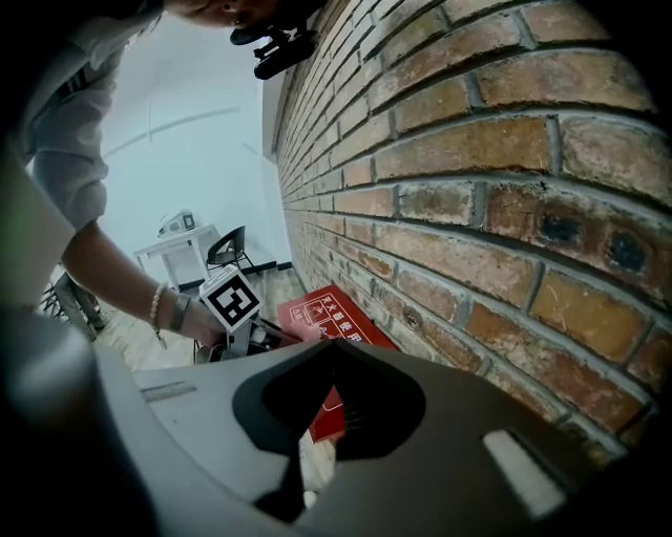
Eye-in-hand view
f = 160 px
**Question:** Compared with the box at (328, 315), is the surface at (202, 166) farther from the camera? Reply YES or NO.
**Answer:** YES

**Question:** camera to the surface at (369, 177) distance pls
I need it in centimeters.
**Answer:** 26.5 centimeters

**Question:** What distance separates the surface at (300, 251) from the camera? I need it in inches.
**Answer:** 45.7 inches

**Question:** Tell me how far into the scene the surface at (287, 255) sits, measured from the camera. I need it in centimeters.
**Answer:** 203.9 centimeters

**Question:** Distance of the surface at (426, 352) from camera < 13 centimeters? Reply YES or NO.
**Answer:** NO

